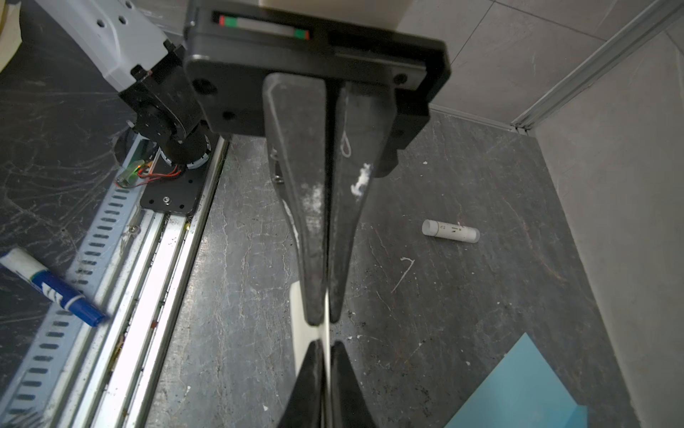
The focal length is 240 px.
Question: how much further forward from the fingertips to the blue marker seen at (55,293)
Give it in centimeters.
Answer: 14.1cm

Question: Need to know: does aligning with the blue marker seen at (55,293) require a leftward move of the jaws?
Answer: yes

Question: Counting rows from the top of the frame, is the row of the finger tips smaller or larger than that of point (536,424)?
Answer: smaller

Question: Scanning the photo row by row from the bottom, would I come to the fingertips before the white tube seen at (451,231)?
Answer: yes

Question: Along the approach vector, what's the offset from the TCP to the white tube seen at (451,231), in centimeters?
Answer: 29.0cm

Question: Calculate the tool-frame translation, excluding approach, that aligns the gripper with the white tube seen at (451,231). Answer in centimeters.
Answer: right: 21.7cm, down: 12.2cm

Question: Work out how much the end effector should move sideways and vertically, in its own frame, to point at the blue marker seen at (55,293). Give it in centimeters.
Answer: left: 29.8cm, down: 10.4cm

